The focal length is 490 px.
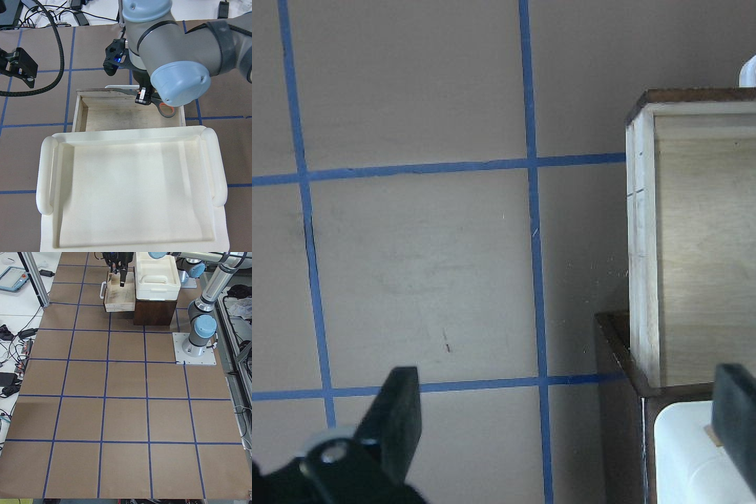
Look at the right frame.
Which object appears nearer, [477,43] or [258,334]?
[477,43]

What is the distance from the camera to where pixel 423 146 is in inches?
20.10

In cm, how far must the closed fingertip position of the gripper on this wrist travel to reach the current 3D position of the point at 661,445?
17.7

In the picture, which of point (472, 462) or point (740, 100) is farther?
point (472, 462)

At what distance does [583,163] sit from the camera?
1.656 ft

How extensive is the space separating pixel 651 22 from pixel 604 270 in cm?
25.5

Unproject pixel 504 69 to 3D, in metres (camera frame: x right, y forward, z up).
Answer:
(0.001, 0.496, 0.184)

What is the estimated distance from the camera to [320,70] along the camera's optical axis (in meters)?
0.506

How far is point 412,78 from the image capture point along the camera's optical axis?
50.2cm

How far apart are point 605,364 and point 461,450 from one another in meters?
0.206

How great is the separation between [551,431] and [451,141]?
0.333m

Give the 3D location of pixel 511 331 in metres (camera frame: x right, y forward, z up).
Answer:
(0.009, 0.532, -0.086)

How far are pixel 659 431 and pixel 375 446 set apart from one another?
0.238 metres

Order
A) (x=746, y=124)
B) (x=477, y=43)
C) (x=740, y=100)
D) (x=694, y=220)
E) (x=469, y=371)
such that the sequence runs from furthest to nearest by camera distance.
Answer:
(x=469, y=371) > (x=477, y=43) > (x=694, y=220) > (x=746, y=124) > (x=740, y=100)

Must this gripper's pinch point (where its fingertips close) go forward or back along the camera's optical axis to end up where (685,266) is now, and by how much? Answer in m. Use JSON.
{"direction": "forward", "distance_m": 0.235}

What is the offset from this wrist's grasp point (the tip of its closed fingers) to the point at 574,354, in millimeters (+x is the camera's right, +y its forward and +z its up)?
(57, 374, -73)

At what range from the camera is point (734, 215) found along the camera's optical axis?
0.390 metres

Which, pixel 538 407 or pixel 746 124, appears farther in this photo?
pixel 538 407

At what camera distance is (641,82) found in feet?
1.610

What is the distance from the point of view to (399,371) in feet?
0.463

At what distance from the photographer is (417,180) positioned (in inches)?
20.29

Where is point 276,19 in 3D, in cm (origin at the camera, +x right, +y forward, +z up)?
(-22.7, 50.1, 23.3)

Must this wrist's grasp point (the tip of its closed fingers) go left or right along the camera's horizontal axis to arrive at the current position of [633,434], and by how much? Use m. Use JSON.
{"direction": "right", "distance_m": 0.073}

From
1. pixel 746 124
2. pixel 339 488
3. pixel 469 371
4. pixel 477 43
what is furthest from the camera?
pixel 469 371

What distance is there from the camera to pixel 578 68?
0.492m

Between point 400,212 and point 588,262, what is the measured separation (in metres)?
0.205

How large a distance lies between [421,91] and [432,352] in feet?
0.900
